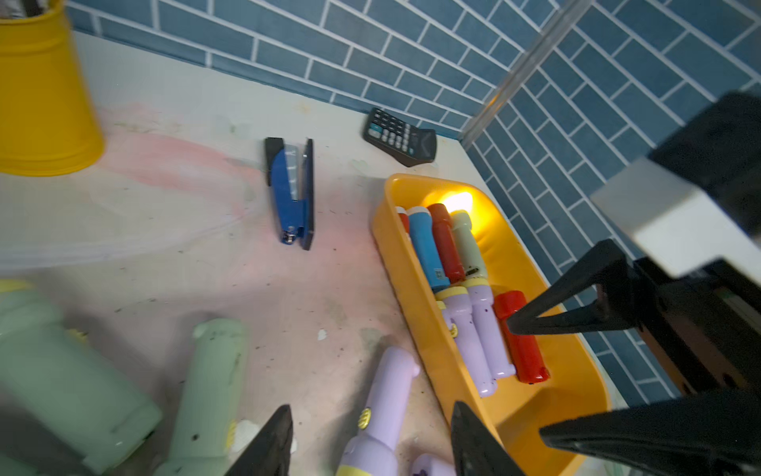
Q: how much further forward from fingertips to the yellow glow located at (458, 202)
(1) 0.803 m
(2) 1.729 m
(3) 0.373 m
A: (3) 0.373 m
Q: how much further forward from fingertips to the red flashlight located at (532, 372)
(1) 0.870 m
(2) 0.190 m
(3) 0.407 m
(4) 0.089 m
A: (2) 0.190 m
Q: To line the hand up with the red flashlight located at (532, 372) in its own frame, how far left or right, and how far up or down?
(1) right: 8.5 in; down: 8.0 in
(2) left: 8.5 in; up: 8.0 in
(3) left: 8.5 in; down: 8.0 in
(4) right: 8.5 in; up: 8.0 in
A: (1) right: 8.5 in; down: 8.0 in
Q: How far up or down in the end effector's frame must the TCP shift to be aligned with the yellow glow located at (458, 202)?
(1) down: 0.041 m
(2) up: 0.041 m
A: (1) down: 0.041 m
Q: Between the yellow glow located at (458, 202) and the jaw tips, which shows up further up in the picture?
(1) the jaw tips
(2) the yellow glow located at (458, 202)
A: (2) the yellow glow located at (458, 202)
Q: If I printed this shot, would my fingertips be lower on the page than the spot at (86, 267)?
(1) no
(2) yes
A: (2) yes
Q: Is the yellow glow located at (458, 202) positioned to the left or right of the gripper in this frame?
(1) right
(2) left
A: (1) right
